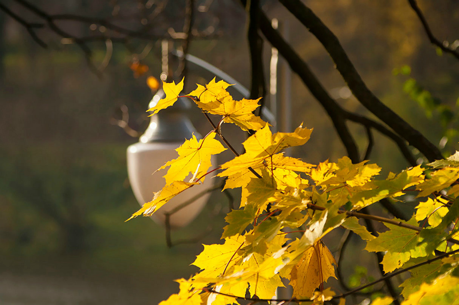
Operator: Can you measure the backlit leaf at (163, 197) to the yellow maple leaf at (266, 149)? [inches] Answer in JSON.
Robot: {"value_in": 6.7}
Operator: Please report the distance between the lens and the backlit leaf at (163, 197). [inches] Answer in JSON.
Robot: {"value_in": 38.7}
Operator: quick q: the surface at (330, 217) under 70 inches from the cam? Answer in JSON.
Robot: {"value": true}
Operator: What's the depth to the yellow maple leaf at (266, 149)? [inches] Answer in JSON.
Robot: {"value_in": 37.3}
Operator: Tell me how far into the scene the surface at (273, 162) sits, measured from the camera. [inches] Answer in JSON.
Robot: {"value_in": 38.9}
